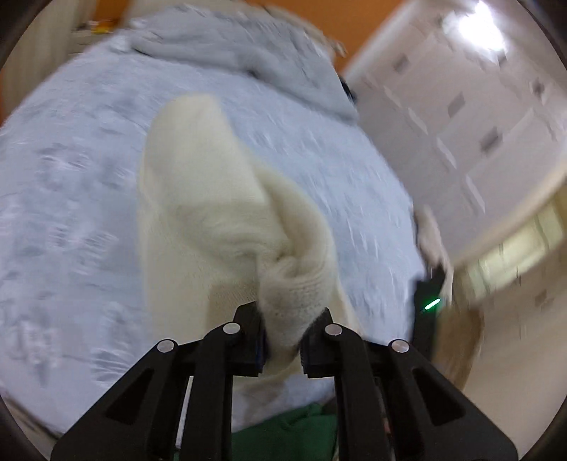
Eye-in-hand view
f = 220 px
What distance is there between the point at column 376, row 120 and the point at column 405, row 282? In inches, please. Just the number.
76.5
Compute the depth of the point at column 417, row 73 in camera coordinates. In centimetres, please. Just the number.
140.5
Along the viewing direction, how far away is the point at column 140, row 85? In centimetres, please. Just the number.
45.3
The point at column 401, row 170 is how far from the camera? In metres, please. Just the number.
1.720
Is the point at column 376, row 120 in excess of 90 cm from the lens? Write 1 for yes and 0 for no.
1
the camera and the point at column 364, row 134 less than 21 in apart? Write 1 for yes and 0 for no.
0
